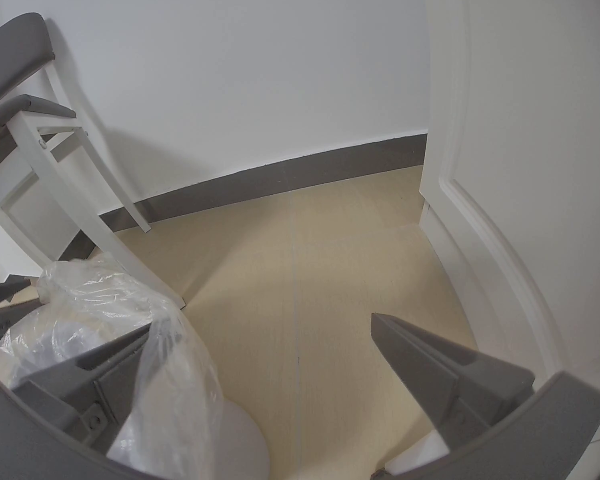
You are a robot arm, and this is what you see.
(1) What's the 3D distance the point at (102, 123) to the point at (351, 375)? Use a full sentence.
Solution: Between the point at (102, 123) and the point at (351, 375), the distance is 77.2 centimetres.
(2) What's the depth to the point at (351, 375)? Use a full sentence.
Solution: Looking through the camera, the point at (351, 375) is about 26.4 centimetres away.
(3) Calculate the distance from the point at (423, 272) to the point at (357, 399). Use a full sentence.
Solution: The segment joining the point at (423, 272) and the point at (357, 399) has a length of 22.5 centimetres.
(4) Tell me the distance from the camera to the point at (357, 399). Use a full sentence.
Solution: The z-distance from the camera to the point at (357, 399) is 24.2 centimetres.
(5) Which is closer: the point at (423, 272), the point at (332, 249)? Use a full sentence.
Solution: Between the point at (423, 272) and the point at (332, 249), the one more in the foreground is the point at (423, 272).
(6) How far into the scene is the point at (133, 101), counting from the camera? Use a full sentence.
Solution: The camera is separated from the point at (133, 101) by 32.6 centimetres.
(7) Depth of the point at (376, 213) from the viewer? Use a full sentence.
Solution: The picture puts the point at (376, 213) at a depth of 44.7 centimetres.
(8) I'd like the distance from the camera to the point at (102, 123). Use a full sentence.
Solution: The picture puts the point at (102, 123) at a depth of 34.1 centimetres.
